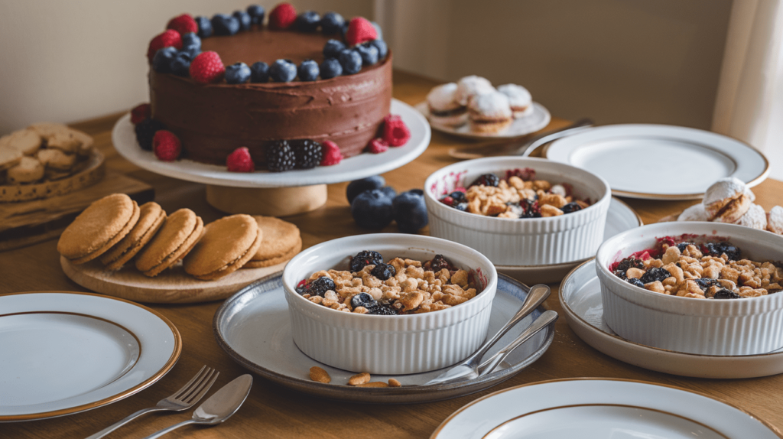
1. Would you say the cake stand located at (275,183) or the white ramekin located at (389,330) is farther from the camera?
the cake stand
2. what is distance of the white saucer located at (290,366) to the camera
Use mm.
678mm
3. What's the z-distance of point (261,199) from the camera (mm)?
906mm
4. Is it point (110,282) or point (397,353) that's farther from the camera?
point (110,282)
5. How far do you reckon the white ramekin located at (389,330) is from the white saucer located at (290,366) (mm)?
75mm
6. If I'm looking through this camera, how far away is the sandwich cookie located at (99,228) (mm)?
768mm
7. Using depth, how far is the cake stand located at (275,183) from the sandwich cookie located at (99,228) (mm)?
150mm
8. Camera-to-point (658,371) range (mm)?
675mm
